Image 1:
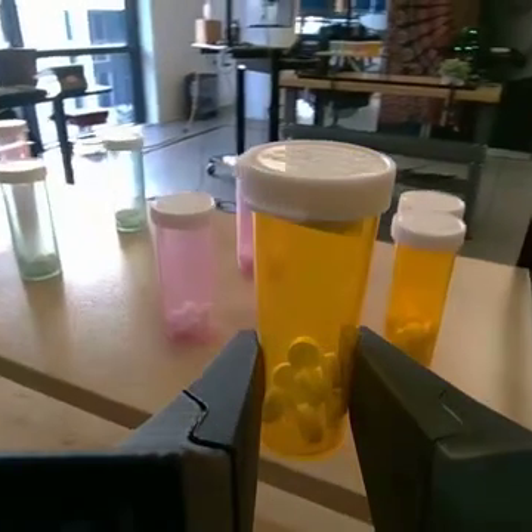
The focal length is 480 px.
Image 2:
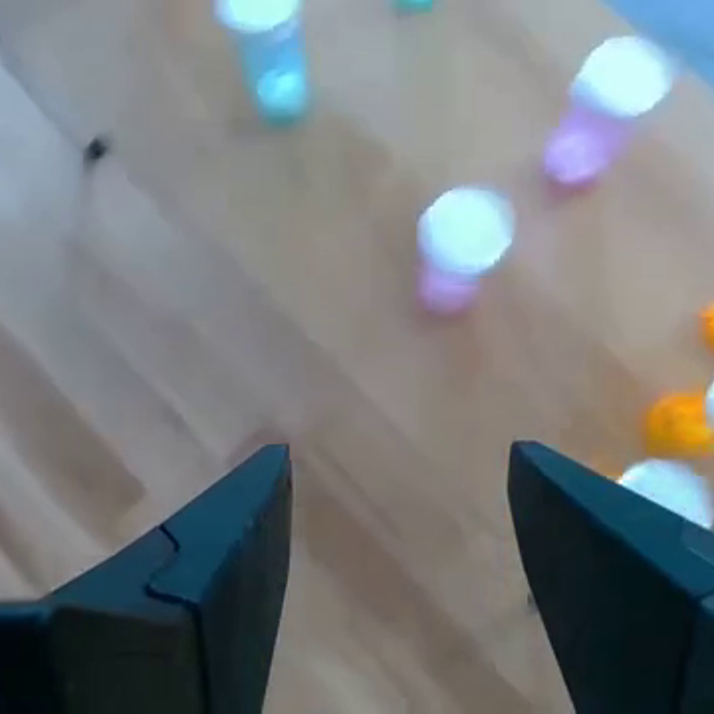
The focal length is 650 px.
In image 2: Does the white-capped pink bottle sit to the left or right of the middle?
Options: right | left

right

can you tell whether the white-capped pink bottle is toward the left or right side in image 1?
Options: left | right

left

